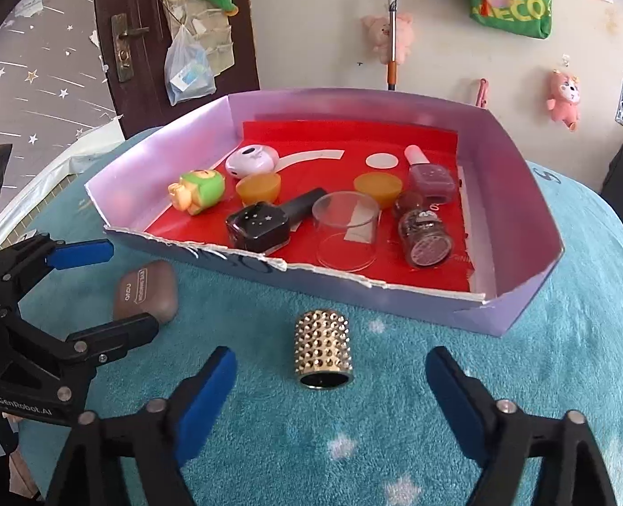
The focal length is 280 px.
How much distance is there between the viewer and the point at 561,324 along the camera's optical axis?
115 millimetres

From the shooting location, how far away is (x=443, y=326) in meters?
0.13

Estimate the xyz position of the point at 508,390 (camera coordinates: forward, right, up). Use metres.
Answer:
(0.098, 0.097, -0.067)

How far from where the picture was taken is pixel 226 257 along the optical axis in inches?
5.27

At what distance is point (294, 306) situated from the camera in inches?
5.94

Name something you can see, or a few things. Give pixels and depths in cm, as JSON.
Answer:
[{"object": "gold studded cylinder", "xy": [324, 348], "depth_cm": 11.1}, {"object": "box", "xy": [500, 310], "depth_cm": 10.0}]

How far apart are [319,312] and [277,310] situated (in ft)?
0.12

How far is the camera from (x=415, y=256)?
0.15m

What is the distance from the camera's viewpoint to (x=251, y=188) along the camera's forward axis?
0.698ft

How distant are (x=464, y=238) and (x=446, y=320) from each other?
3.12 inches

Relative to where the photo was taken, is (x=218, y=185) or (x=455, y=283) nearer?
(x=455, y=283)

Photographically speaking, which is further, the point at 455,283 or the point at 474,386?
the point at 455,283

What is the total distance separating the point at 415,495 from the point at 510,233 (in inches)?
5.91

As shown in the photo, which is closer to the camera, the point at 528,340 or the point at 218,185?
the point at 528,340

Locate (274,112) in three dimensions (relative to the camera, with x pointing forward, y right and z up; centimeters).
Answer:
(30.1, -4.7, 17.1)

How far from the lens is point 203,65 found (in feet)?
2.44

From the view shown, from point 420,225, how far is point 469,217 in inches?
2.89

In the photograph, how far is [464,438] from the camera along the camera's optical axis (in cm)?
5.8
